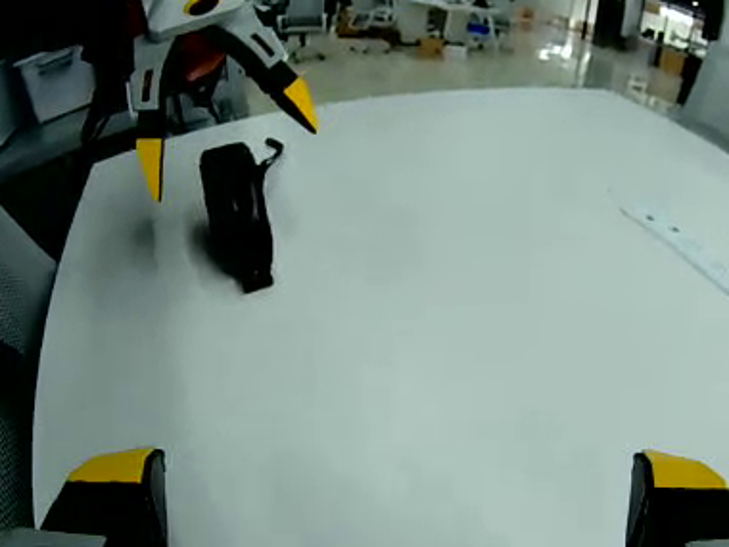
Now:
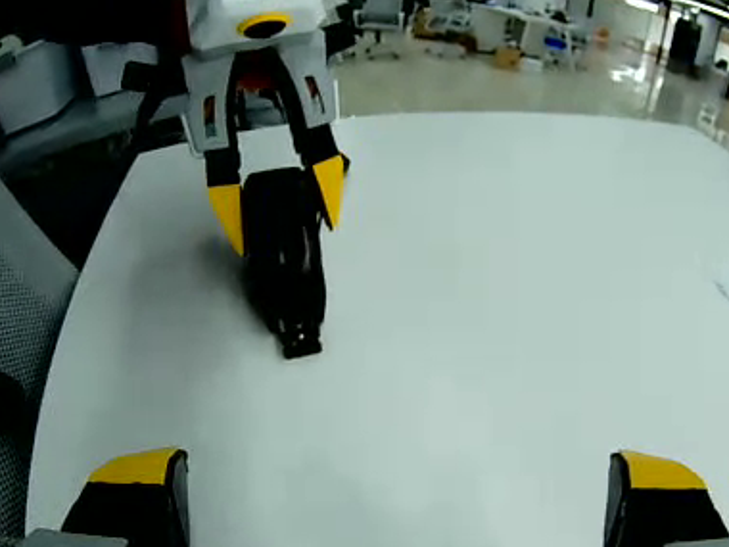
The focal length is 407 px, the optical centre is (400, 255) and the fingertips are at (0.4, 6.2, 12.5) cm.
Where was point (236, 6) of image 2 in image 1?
out of view
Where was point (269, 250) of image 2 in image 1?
[223, 203]
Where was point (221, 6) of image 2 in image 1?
out of view
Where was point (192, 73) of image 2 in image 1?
[140, 54]
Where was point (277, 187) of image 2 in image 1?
[226, 156]
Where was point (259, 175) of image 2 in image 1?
[211, 151]
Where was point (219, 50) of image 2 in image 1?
[170, 32]
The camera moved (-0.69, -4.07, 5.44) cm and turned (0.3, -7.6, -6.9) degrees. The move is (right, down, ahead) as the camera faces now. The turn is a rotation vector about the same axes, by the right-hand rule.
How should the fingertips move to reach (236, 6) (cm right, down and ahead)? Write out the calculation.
Match in image 1: out of view, so can't triangulate
Depth by eye ≈ 16.2 cm
Right of the camera ≈ -8.1 cm
Down from the camera ≈ -12.3 cm
Offset = (right, down, depth) − fingertips = (-8.1, -12.3, 16.2) − (0.4, 6.2, 12.5) = (-8.5, -18.5, 3.7) cm
Would closing now pinch that exact spot? no
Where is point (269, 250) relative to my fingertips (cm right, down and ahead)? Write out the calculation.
Match in image 1: (223, 203)
Lens distortion: too large to triangulate
Depth by eye ≈ 23.0 cm
Right of the camera ≈ -7.7 cm
Down from the camera ≈ -0.3 cm
Offset = (right, down, depth) − fingertips = (-7.7, -0.3, 23.0) − (0.4, 6.2, 12.5) = (-8.1, -6.5, 10.5) cm
Would closing now pinch that exact spot? no
